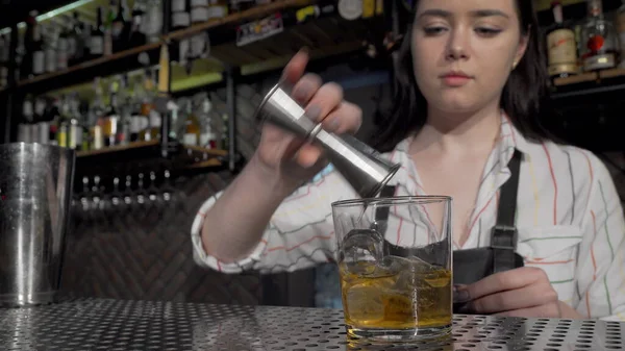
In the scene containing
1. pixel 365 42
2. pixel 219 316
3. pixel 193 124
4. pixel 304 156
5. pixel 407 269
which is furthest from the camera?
pixel 193 124

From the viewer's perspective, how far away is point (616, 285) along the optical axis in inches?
52.2

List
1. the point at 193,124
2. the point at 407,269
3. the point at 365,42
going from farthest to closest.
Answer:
the point at 193,124
the point at 365,42
the point at 407,269

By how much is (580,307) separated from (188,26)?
2.22 m

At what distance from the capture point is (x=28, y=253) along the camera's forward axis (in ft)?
3.08

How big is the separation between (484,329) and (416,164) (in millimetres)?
1007

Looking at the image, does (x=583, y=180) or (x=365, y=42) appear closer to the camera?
(x=583, y=180)

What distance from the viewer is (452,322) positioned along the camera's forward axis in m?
0.61

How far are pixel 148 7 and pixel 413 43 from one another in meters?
2.21

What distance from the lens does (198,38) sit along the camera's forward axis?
2666 millimetres

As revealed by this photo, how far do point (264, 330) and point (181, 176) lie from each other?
8.98 ft

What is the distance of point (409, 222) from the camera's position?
0.55m

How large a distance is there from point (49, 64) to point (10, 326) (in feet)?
10.5

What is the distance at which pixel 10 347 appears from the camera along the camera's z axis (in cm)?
55

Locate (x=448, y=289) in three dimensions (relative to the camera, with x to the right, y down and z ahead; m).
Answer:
(0.13, 0.11, 0.56)

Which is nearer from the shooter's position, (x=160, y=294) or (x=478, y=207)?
(x=478, y=207)

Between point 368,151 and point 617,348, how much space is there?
0.35m

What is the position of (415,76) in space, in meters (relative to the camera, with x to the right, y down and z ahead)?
(0.28, -0.27, 1.55)

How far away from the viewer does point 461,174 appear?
1500 millimetres

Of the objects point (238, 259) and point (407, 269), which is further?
point (238, 259)

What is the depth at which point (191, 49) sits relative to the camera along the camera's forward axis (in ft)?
8.78

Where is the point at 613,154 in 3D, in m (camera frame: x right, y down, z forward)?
(1.12, -0.08, 2.15)

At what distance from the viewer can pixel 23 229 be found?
934 millimetres
